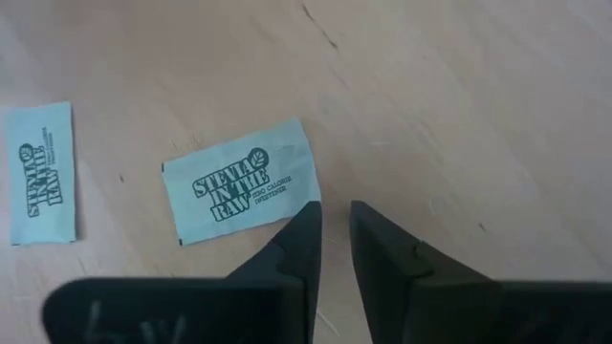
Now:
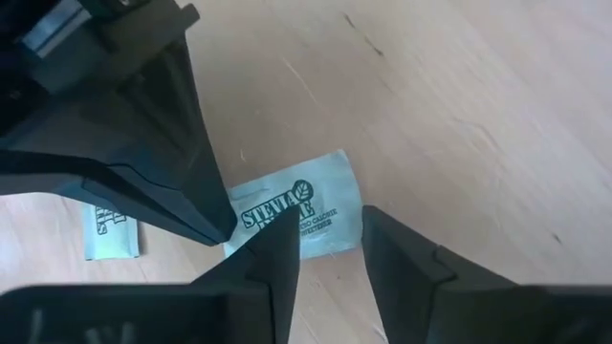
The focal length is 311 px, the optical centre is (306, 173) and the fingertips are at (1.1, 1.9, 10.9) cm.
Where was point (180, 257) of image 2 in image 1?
[122, 242]
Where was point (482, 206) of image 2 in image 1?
[420, 194]
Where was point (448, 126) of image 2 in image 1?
[392, 116]
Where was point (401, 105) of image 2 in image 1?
[350, 94]
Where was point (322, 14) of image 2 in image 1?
[282, 4]
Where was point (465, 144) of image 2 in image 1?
[406, 135]
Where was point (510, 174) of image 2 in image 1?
[445, 166]
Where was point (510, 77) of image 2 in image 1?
[447, 77]
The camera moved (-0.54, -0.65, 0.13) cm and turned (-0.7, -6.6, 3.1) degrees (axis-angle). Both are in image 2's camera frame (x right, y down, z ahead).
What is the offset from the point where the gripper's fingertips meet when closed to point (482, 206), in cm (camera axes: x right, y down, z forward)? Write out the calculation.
Match in image 1: (420, 194)
Lens distortion: small
Without the rotation = (420, 194) rotated by (0.7, 6.6, -3.1) degrees = (463, 184)
Disparity in y = 184 − 206 = -22 px
Pixels from centre = 184 − 173 = 11 px
Depth = (focal length × move down − pixels from centre × move ahead) ÷ disparity = (311 × (-0.65) − 11 × 0.13) ÷ (-22) = (-202.15 − 1.43) ÷ (-22) = -203.58 ÷ (-22) = 9.3 cm
Right of the camera = (x − centre x) × depth ÷ focal length = (482 − 306) × 9.3 ÷ 311 = 5.3 cm
Down from the camera = (y − centre y) × depth ÷ focal length = (206 − 173) × 9.3 ÷ 311 = 1.0 cm
Offset = (right, down, depth) − fingertips = (5.3, 1.0, 9.3) − (1.1, 1.9, 10.9) = (4.2, -0.9, -1.6) cm
Between the fingers? maybe
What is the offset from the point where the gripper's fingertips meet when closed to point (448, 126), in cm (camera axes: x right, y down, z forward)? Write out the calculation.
Match in image 1: (392, 116)
Lens distortion: small
Without the rotation = (392, 116) rotated by (0.7, 6.6, -3.1) degrees = (429, 104)
Disparity in y = 104 − 126 = -22 px
Pixels from centre = 104 − 173 = -69 px
Depth = (focal length × move down − pixels from centre × move ahead) ÷ disparity = (311 × (-0.65) − (-69) × 0.13) ÷ (-22) = (-202.15 − (-8.97)) ÷ (-22) = -193.18 ÷ (-22) = 8.8 cm
Right of the camera = (x − centre x) × depth ÷ focal length = (448 − 306) × 8.8 ÷ 311 = 4.0 cm
Down from the camera = (y − centre y) × depth ÷ focal length = (126 − 173) × 8.8 ÷ 311 = -1.3 cm
Offset = (right, down, depth) − fingertips = (4.0, -1.3, 8.8) − (1.1, 1.9, 10.9) = (2.9, -3.2, -2.1) cm
Between the fingers? no
